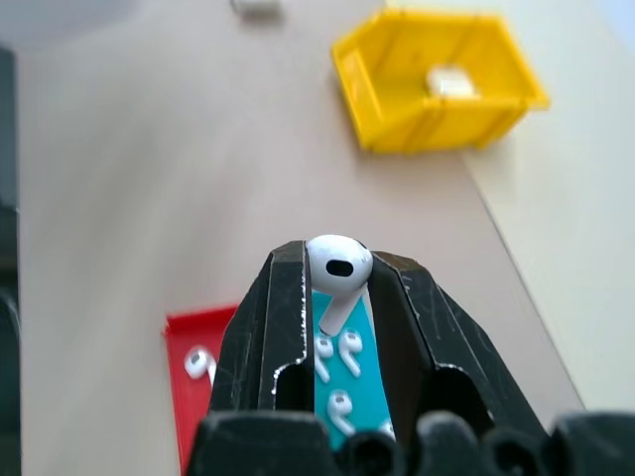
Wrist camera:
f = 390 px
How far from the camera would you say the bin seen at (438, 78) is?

40.3 cm

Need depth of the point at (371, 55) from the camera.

38.3 cm

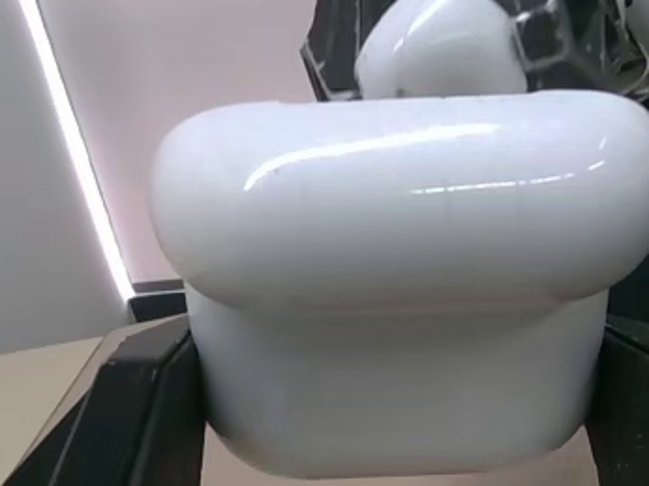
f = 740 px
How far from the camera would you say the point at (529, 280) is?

7.2 cm

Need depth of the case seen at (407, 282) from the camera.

7.3 cm

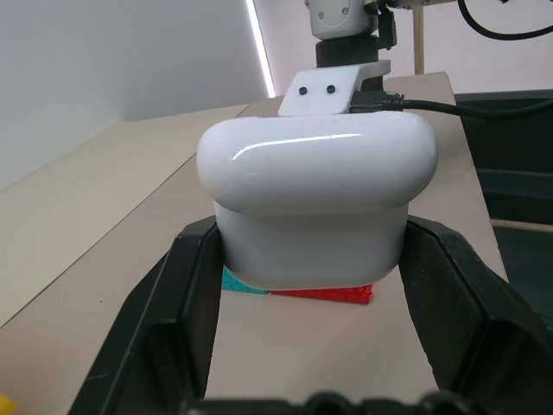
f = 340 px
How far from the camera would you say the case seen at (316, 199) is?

7.2 cm

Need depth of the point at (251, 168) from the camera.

7.0 cm

